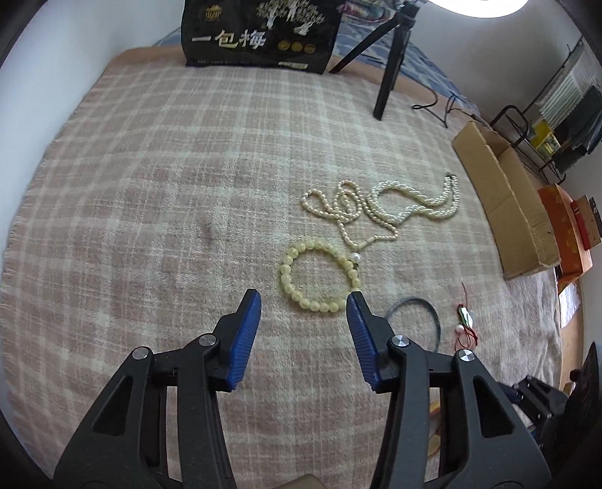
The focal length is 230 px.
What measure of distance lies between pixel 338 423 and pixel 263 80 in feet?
1.30

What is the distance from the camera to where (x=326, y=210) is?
20.1cm

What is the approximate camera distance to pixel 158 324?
0.13 metres

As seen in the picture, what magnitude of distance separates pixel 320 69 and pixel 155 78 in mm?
261

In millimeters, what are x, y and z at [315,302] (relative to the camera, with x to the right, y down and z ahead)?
(10, 47, 162)

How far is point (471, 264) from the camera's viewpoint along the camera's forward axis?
8.53 inches

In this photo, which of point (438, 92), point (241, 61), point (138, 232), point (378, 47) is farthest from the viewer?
point (378, 47)

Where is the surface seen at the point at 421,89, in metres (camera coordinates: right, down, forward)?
(0.275, -0.338, 0.399)

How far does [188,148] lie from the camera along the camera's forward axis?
0.638 ft

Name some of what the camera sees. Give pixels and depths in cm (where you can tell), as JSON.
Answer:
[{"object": "checked blanket", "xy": [149, 210], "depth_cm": 16.1}, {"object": "cream bead bracelet", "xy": [286, 269]}]

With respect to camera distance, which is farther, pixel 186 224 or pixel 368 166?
pixel 368 166

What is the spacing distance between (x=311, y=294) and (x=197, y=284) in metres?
0.08

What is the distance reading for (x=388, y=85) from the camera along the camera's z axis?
266 mm

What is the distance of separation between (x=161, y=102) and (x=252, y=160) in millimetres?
161

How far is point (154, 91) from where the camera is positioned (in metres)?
0.22

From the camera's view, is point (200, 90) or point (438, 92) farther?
point (438, 92)

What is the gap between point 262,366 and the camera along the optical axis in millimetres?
139

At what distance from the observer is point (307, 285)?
17.0cm
